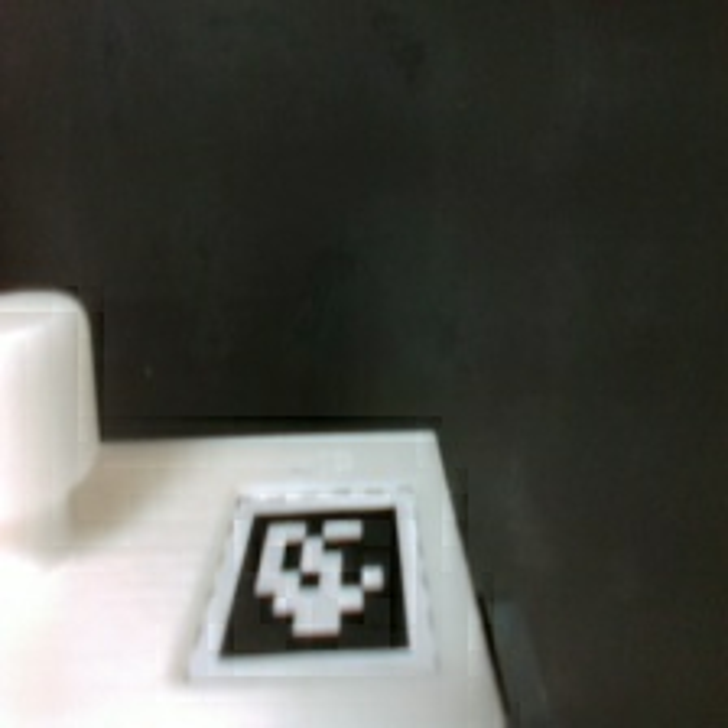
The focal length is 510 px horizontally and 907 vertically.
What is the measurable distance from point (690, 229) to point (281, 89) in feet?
0.336

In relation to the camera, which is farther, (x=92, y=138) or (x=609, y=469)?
(x=609, y=469)

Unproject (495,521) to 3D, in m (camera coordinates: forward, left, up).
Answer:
(0.143, -0.035, -0.026)

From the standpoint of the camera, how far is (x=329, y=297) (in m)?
0.128

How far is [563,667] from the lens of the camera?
154 millimetres

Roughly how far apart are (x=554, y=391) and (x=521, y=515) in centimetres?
2.2

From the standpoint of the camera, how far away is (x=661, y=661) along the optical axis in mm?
155

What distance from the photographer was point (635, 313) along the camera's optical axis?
0.435 feet

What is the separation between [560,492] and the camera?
14.2cm

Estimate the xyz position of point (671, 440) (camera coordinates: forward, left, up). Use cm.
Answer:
(14.1, -8.2, -1.3)

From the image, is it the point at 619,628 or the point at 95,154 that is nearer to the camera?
the point at 95,154

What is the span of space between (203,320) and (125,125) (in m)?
0.030

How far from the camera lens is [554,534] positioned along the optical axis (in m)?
0.145

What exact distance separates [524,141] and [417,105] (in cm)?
2.6

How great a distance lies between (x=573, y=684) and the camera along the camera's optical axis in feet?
0.510

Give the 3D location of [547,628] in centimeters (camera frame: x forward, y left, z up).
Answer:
(15.1, -5.2, -4.5)

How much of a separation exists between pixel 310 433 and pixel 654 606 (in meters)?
0.105

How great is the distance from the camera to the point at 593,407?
138mm

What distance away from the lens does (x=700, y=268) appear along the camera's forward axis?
13.1 cm

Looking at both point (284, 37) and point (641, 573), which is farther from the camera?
point (641, 573)

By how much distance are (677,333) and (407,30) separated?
3.27 inches
